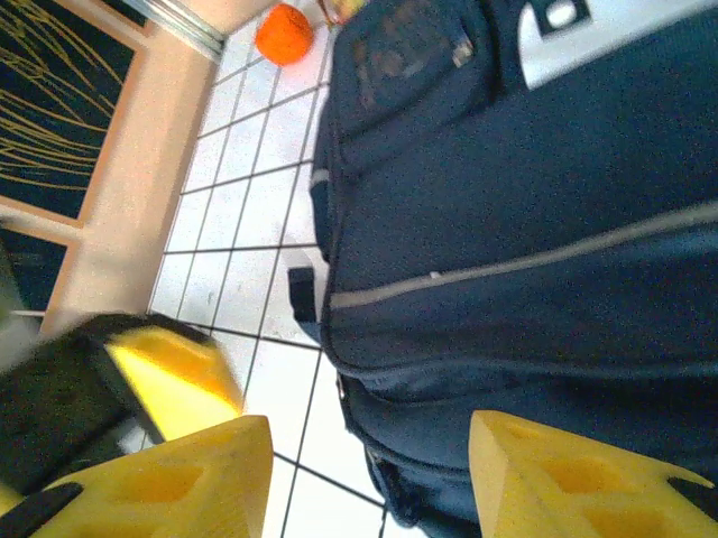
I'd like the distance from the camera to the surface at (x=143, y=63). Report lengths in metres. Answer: 0.752 m.
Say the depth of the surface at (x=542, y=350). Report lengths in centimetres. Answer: 18.6 cm.
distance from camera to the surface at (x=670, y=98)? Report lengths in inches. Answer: 7.4 in.
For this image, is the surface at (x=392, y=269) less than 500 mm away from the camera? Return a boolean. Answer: True
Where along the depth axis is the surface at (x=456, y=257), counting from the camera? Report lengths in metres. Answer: 0.231 m.
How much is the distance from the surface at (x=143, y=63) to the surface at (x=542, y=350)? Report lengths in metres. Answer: 0.822 m.
